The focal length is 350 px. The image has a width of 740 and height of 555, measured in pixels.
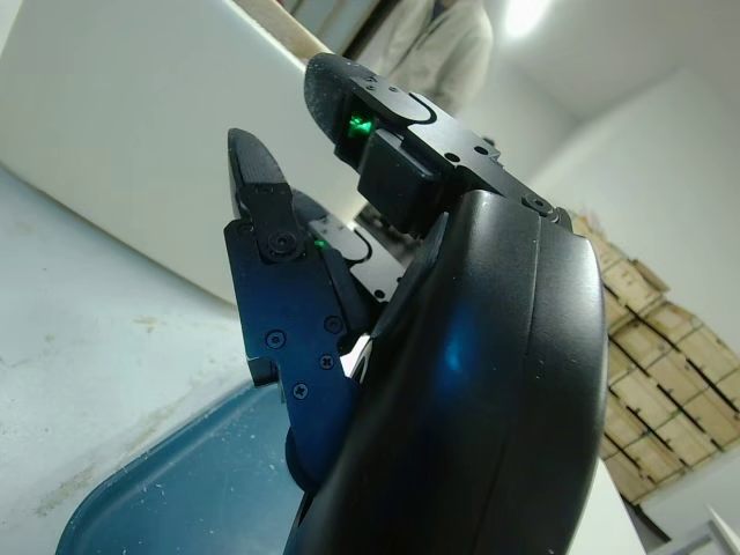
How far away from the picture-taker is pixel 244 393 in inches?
8.35

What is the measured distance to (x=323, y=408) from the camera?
6.7 centimetres

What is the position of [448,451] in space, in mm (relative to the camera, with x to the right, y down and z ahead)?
(13, 26, 49)

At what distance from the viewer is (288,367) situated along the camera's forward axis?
0.070 meters

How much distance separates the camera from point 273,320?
7.3cm

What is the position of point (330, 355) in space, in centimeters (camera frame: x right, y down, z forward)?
(-0.6, 1.7, 7.1)

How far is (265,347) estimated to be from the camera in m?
0.071

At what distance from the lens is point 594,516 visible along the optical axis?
0.470 m

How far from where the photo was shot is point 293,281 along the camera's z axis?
0.078m

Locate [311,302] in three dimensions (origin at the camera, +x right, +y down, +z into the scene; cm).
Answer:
(-1.0, 0.7, 7.7)

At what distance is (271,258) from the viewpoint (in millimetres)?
78

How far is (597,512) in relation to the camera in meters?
0.482
